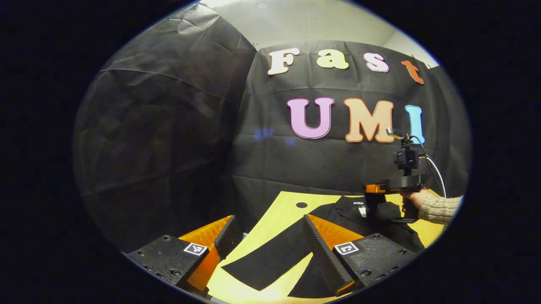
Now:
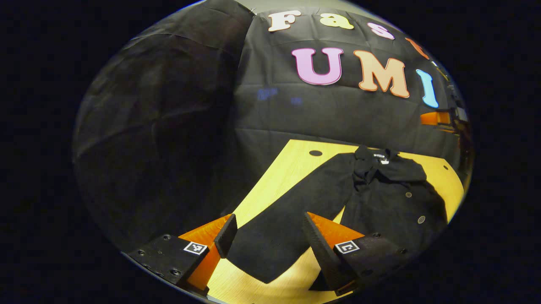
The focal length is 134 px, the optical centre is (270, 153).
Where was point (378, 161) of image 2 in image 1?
[355, 209]
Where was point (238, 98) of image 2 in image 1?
[236, 147]
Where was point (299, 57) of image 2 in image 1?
[294, 109]
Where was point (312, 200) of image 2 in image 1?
[293, 245]
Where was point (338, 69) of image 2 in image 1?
[328, 121]
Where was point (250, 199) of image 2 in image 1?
[246, 241]
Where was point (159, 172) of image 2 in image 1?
[170, 214]
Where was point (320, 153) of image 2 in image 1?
[305, 205]
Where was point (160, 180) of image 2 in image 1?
[170, 220]
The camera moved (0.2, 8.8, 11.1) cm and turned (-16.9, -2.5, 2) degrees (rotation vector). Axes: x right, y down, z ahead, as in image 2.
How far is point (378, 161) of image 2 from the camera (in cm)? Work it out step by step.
Same point in image 1: (355, 209)
Lens distortion: too large to triangulate
Estimated depth ≈ 36.7 cm
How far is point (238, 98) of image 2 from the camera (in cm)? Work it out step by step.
Same point in image 1: (236, 147)
Lens distortion: too large to triangulate
Estimated depth ≈ 78.0 cm
